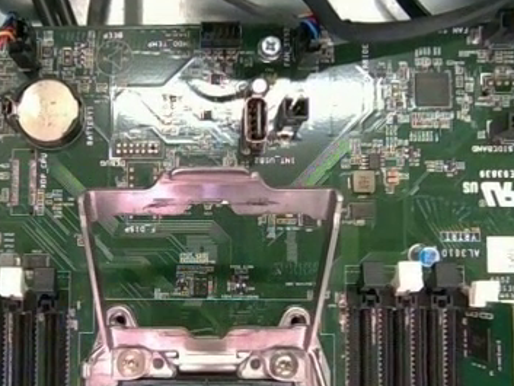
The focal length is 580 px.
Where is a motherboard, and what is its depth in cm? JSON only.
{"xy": [213, 235], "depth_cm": 18.3}
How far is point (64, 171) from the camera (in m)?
0.186
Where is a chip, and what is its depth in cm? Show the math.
Position in the image: (433, 83)
Opposite edges: (414, 89), (450, 89)
Size in the image = 450 - 414 = 36 px
True size ≈ 1.2 cm
Depth = focal length * true size / size in the image = 580 * 1.2 / 36 = 19.3 cm
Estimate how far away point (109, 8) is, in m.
0.205
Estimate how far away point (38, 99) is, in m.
0.181
